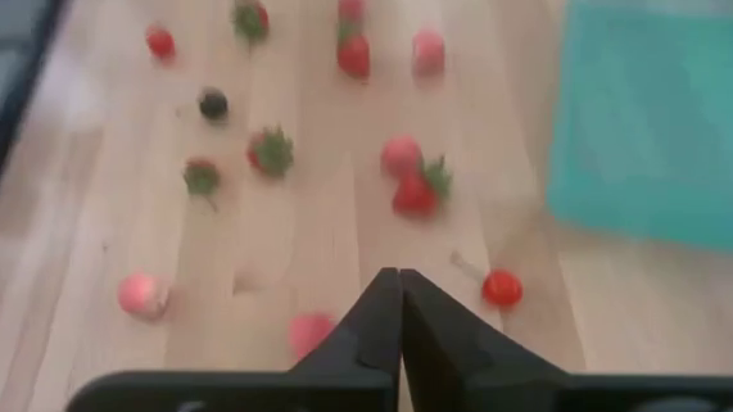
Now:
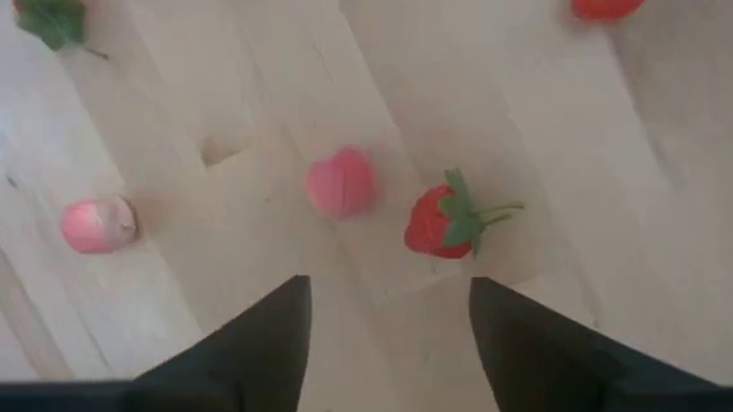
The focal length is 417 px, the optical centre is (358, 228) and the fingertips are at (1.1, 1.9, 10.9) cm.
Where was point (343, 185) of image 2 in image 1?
[312, 332]
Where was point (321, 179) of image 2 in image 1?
[301, 323]
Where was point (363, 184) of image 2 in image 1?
[324, 337]
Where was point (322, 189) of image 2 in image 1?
[298, 330]
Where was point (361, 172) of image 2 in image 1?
[326, 329]
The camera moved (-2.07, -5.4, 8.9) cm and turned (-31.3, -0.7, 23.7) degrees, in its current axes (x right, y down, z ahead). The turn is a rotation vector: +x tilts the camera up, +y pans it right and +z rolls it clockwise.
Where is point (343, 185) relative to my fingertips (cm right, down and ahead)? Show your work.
In image 1: (312, 332)
Lens distortion: small
Without the rotation = (312, 332) rotated by (31.3, 0.7, -23.7) degrees = (315, 114)
Parallax in y = 114 - 185 = -71 px
Pixels from centre = 114 - 228 = -114 px
Depth = (focal length · move down - pixels from centre · move ahead) / parallax = (417 · (-5.4) - (-114) · 8.9) / (-71) = (-2251.8 - (-1014.6)) / (-71) = -1237.2 / (-71) = 17.4 cm
Right of the camera = (x - centre x) · depth / focal length = (343 - 358) · 17.4 / 417 = -0.6 cm
Down from the camera = (y - centre y) · depth / focal length = (185 - 228) · 17.4 / 417 = -1.8 cm
From the fingertips = (right, down, depth) - fingertips = (-0.6, -1.8, 17.4) - (1.1, 1.9, 10.9) = (-1.7, -3.7, 6.5) cm
Between the fingers? no
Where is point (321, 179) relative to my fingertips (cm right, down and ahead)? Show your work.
In image 1: (301, 323)
Lens distortion: small
Without the rotation = (301, 323) rotated by (31.3, 0.7, -23.7) degrees = (301, 110)
Parallax in y = 110 - 179 = -69 px
Pixels from centre = 110 - 228 = -118 px
Depth = (focal length · move down - pixels from centre · move ahead) / parallax = (417 · (-5.4) - (-118) · 8.9) / (-69) = (-2251.8 - (-1050.2)) / (-69) = -1201.6 / (-69) = 17.4 cm
Right of the camera = (x - centre x) · depth / focal length = (321 - 358) · 17.4 / 417 = -1.5 cm
Down from the camera = (y - centre y) · depth / focal length = (179 - 228) · 17.4 / 417 = -2.0 cm
From the fingertips = (right, down, depth) - fingertips = (-1.5, -2.0, 17.4) - (1.1, 1.9, 10.9) = (-2.6, -3.9, 6.5) cm
Between the fingers? no
